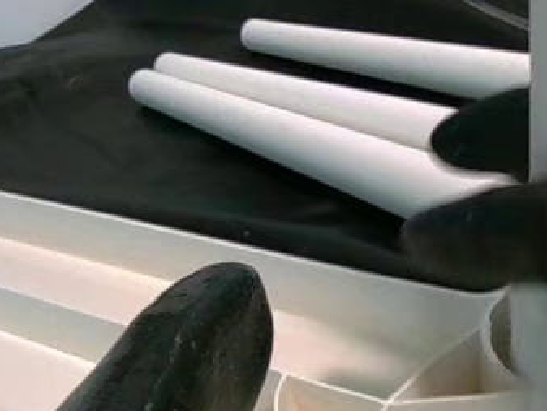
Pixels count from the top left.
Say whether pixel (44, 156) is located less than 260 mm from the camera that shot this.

No

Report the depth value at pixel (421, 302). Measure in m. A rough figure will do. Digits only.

0.23

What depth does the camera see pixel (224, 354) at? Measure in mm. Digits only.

83

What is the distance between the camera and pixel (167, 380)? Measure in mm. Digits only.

70

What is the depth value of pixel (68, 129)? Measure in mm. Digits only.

460

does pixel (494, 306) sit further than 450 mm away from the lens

No

